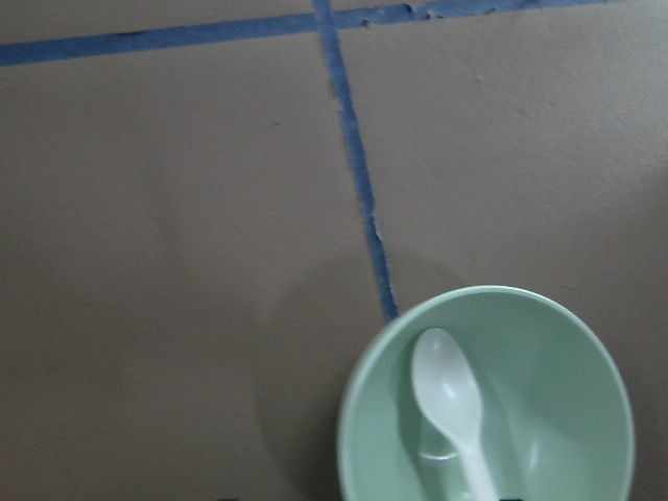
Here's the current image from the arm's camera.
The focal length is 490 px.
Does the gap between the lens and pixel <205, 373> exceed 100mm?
Yes.
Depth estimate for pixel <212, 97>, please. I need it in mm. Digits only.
239
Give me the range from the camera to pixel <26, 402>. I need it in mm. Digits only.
214
